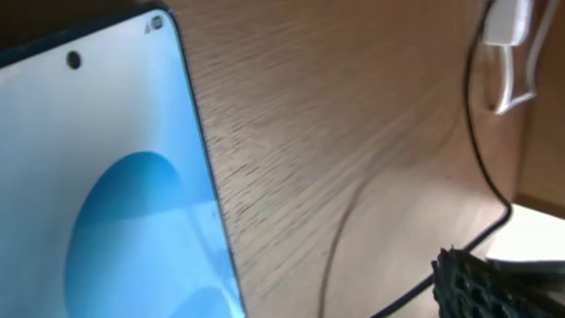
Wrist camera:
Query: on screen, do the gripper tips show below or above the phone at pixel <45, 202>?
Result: below
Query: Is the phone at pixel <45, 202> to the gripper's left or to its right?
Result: left
